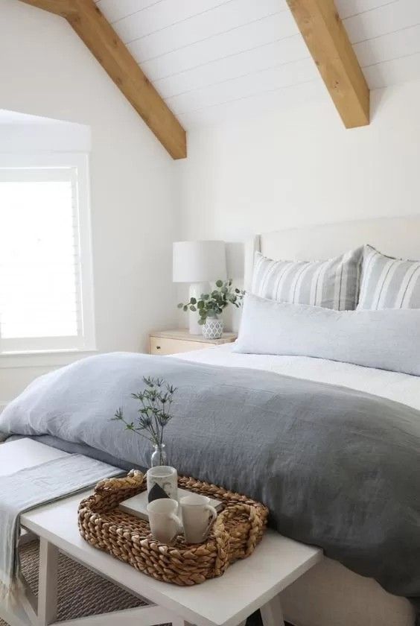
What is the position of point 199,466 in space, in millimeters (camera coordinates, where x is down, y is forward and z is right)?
(412, 1534, -27)

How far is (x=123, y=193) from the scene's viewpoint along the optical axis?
4.08 metres

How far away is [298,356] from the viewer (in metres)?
2.60

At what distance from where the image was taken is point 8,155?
375 centimetres

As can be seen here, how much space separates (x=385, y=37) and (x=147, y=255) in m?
2.14

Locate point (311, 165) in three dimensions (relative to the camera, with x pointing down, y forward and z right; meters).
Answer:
(-0.89, 3.47, 0.62)

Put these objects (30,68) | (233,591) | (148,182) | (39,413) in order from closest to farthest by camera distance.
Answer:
(233,591), (39,413), (30,68), (148,182)

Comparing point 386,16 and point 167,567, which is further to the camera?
point 386,16

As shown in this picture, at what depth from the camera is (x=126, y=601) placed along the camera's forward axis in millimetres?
1764

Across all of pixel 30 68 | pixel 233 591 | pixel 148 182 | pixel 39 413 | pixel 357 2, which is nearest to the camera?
pixel 233 591

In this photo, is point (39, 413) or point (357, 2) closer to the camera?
point (39, 413)

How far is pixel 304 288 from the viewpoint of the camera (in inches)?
113

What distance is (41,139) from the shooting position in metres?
3.79

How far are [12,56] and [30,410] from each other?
2377mm

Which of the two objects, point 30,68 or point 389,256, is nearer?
point 389,256

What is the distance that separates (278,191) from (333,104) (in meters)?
0.61

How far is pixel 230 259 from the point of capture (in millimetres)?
3998

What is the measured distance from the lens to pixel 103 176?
3971 mm

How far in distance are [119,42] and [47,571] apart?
3.29 m

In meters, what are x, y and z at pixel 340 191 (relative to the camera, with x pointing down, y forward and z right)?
(-0.71, 3.34, 0.76)

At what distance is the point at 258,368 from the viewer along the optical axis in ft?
7.85

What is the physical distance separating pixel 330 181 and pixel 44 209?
1.90 meters

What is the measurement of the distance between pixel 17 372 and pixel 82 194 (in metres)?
1.29
